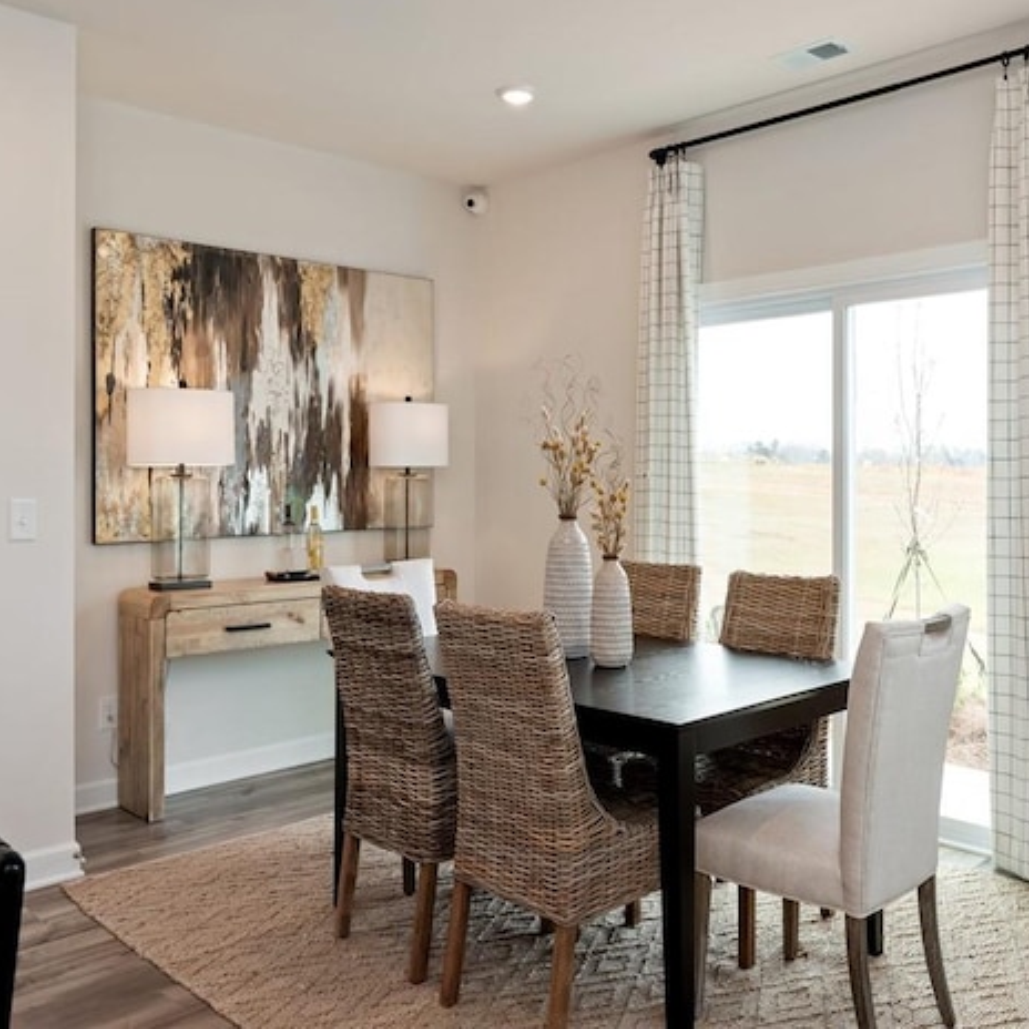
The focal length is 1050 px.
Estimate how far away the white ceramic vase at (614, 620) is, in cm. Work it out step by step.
Edges: (612, 557), (611, 669)
True size ~ 31.8 cm
Size in the image = sqrt((612 - 611)**2 + (669 - 557)**2) = 112 px
Distance from the camera = focal length * true size / size in the image = 1050 * 31.8 / 112 = 298.1 cm
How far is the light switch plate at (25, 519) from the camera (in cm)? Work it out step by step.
Edges: (23, 497), (23, 541)
True size ~ 14.4 cm
Size in the image = 541 - 497 = 44 px
Distance from the camera = focal length * true size / size in the image = 1050 * 14.4 / 44 = 343.6 cm
